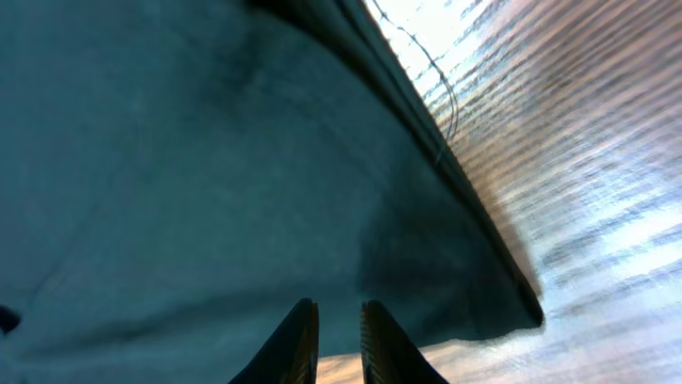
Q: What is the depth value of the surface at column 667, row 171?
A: 81 millimetres
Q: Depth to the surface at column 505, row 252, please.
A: 105 millimetres
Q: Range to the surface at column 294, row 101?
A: 110 millimetres
